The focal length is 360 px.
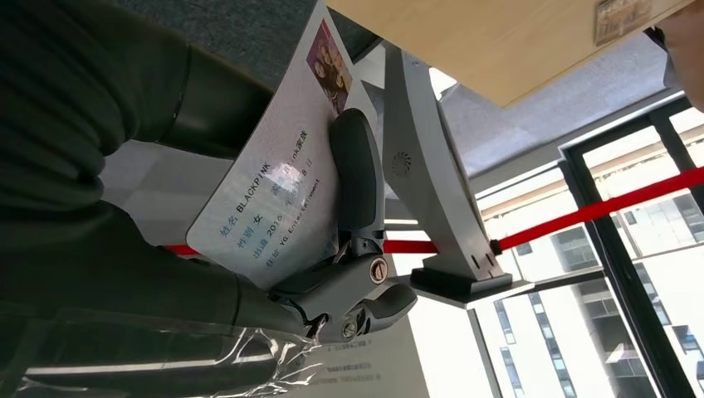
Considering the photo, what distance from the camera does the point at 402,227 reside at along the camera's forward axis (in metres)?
3.194

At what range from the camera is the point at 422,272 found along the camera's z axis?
3.811 ft
